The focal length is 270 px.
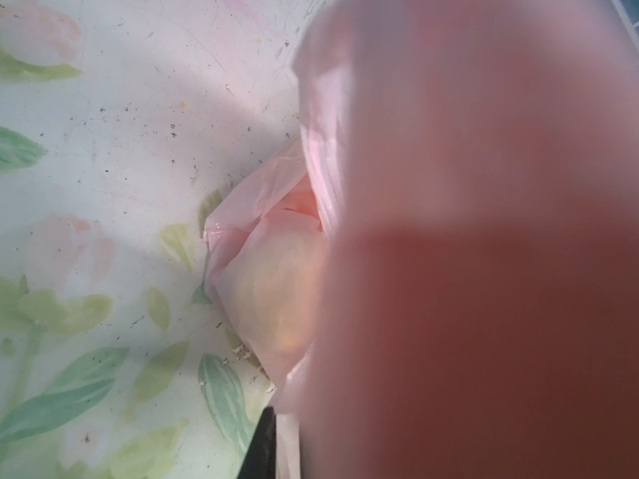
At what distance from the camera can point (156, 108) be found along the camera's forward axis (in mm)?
184

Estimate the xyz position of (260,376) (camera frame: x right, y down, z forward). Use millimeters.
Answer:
(-40, 86, 170)

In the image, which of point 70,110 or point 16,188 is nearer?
point 16,188

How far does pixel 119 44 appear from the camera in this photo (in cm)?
18.3

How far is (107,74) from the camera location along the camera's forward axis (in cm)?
17.2

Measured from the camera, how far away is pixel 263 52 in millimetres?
265

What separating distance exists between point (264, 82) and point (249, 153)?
0.08 meters

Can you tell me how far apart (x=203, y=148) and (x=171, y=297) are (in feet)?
0.35

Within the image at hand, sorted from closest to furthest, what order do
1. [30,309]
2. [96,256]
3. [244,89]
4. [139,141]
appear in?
[30,309], [96,256], [139,141], [244,89]

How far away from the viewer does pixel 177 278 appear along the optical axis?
0.518 ft

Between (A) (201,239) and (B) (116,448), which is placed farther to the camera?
(A) (201,239)

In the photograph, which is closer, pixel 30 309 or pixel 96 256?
pixel 30 309

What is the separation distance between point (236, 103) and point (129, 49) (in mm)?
80

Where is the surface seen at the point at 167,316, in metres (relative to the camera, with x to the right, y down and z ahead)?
(-0.092, 0.044, 0.148)

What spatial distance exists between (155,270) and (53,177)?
0.239 feet

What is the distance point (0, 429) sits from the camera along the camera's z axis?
96mm

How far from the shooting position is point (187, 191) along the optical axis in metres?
0.18

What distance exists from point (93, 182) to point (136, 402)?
12.1cm

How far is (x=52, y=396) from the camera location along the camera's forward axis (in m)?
0.11

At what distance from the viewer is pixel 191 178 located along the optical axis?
0.18m

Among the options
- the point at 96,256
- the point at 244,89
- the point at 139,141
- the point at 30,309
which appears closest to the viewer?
the point at 30,309

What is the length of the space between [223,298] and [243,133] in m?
0.13

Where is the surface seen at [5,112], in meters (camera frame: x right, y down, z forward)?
(-0.173, -0.066, 0.132)
